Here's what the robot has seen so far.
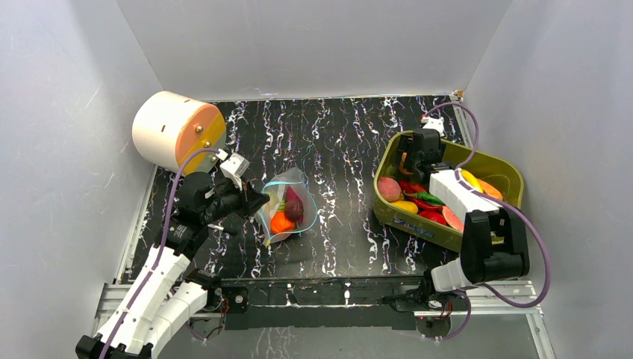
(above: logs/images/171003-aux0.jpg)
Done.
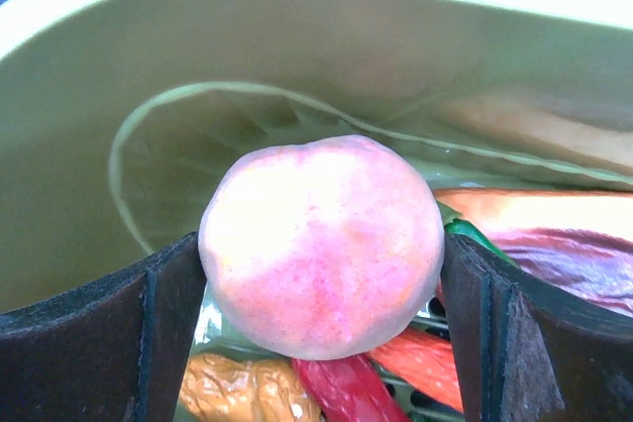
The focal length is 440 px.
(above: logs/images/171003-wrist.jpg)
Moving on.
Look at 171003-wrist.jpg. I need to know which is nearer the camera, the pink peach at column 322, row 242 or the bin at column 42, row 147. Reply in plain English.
Between the pink peach at column 322, row 242 and the bin at column 42, row 147, the one more in the foreground is the bin.
